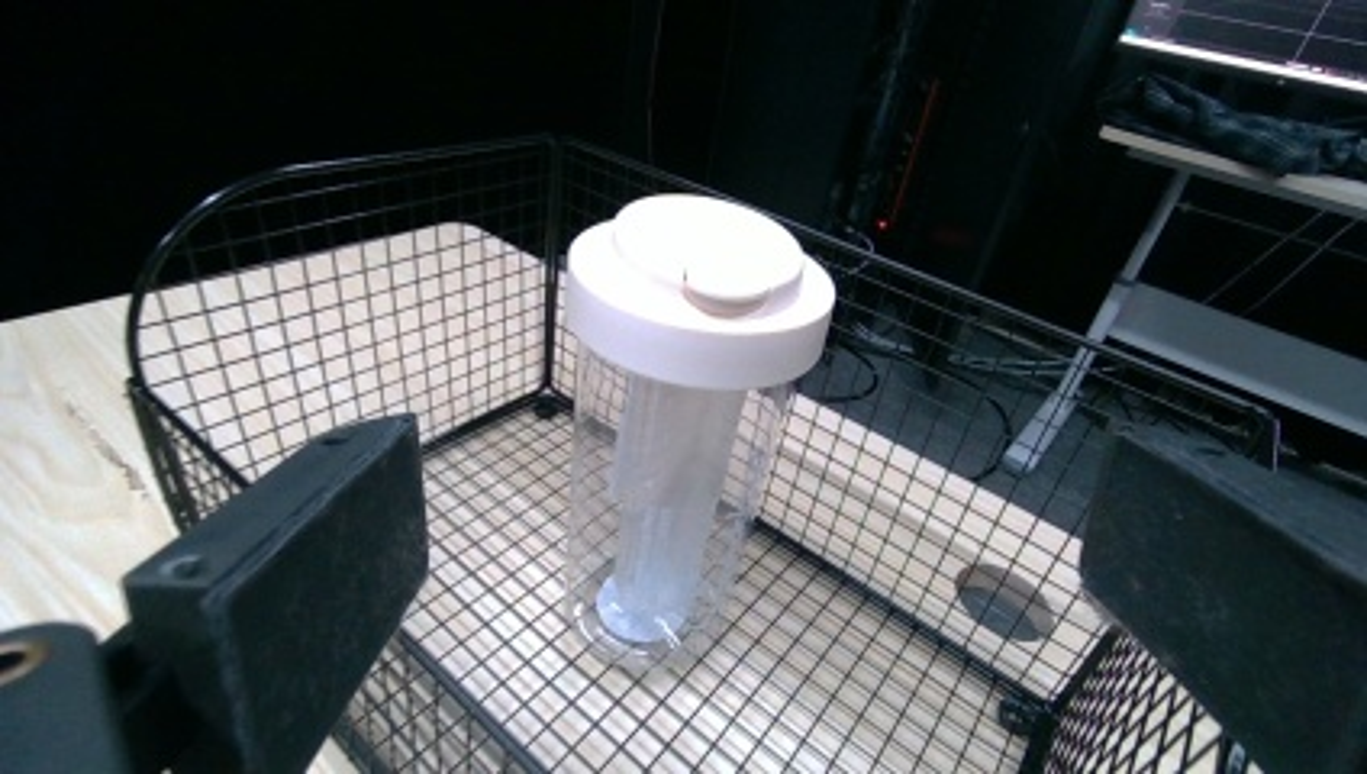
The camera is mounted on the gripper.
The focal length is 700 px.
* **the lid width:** 0.08 m
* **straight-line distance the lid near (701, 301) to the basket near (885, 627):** 0.22 m
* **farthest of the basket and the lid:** The basket
